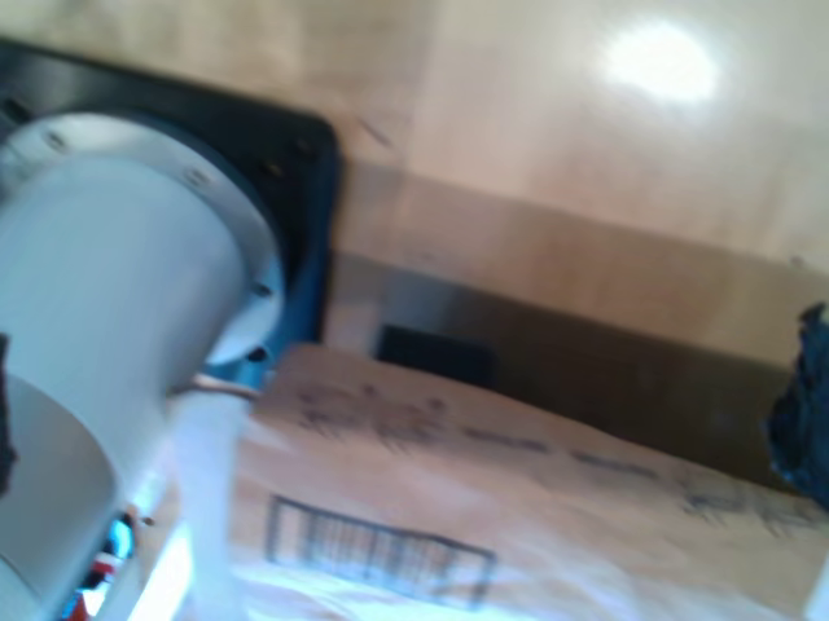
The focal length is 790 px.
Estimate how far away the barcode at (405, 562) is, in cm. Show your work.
Actual span: about 7.7 cm
Edges: (269, 528), (490, 583)
Span in the image = sqrt((490 - 269)^2 + (583 - 528)^2) = 228 px
Distance from the camera = focal length * actual span / span in the image = 790 * 7.7 / 228 = 26.7 cm
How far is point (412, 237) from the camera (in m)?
0.303
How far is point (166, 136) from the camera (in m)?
0.278
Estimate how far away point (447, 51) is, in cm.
25.4
